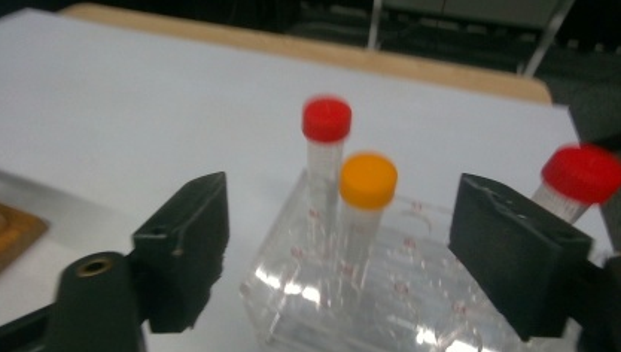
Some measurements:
Q1. Which is at less depth: the spot at pixel 210,170 or the orange-capped tube at 368,179?
A. the spot at pixel 210,170
B. the orange-capped tube at 368,179
A1. B

Q2. Distance from the spot at pixel 392,251 to the orange-capped tube at 368,179?
A. 2 cm
B. 4 cm
C. 8 cm
D. 6 cm
A2. D

Q3. I need the actual distance from the spot at pixel 39,230 to the spot at pixel 188,246, not the on-screen one.
A. 24 cm
B. 6 cm
C. 12 cm
A3. A

Q4. Could you estimate how far the spot at pixel 39,230 is from the camera?
A. 15 cm
B. 23 cm
A4. B

Q5. Does the spot at pixel 328,58 or the spot at pixel 553,209 sit farther from the camera?
A. the spot at pixel 328,58
B. the spot at pixel 553,209
A5. A

Q6. 14 cm — is the spot at pixel 188,246 closer than that to the camera?
A. No
B. Yes
A6. B

Q7. What's the camera's distance to the spot at pixel 392,251?
A. 24 cm
B. 15 cm
A7. B

Q8. What's the straight distance from the spot at pixel 328,58 over to the spot at pixel 210,170?
A. 26 cm
B. 18 cm
C. 12 cm
A8. A

